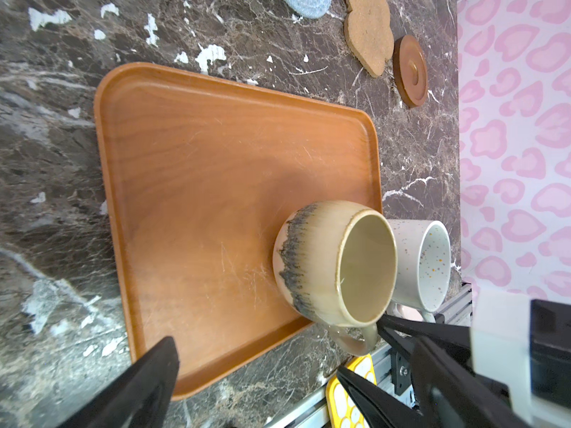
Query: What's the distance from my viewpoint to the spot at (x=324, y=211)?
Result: 19 centimetres
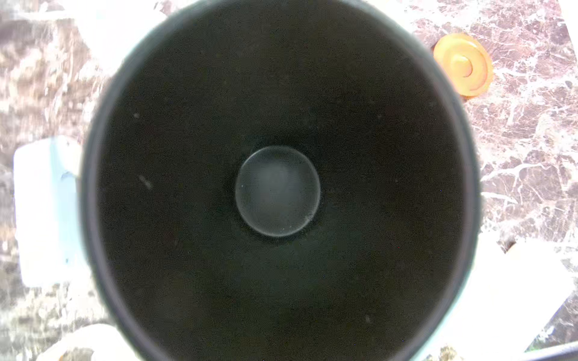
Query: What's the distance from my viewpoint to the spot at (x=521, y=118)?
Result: 35 centimetres
